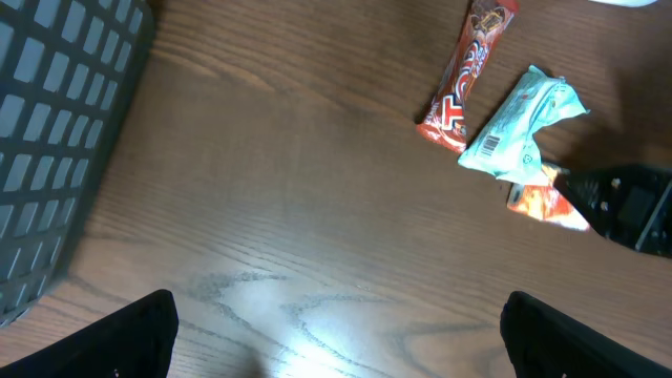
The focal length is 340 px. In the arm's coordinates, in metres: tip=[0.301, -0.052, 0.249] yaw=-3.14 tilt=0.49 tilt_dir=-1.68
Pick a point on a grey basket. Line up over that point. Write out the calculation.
Grey basket: pixel (74, 42)
Where the gripper would land: (322, 228)
Offset right in the picture ~ -0.178 m
Offset up in the picture ~ 0.138 m
Picture right, in the arm's axes = (cos(yaw), sin(yaw)) = (cos(-3.14), sin(-3.14)) = (-1.000, -0.002)
Picture up, in the arm's axes = (-sin(yaw), cos(yaw)) = (0.002, -1.000)
Move = offset right * picture right + offset up * picture up = -0.178 * (-1.000, -0.002) + 0.138 * (0.002, -1.000) = (0.178, -0.138) m
Target = tip + move = (0.301, -0.052) + (0.178, -0.138) = (0.479, -0.190) m
Length of the move = sqrt(0.178**2 + (-0.138)**2) = 0.225 m
Lined up to begin with (within 0.02 m)? 0.225 >= 0.02, so no
